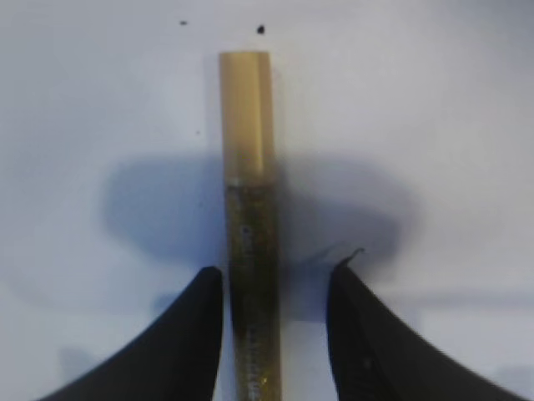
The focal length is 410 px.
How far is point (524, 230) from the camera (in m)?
0.11
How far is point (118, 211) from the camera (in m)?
0.12
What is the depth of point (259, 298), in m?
0.11
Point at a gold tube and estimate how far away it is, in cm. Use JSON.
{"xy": [245, 71], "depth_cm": 9.4}
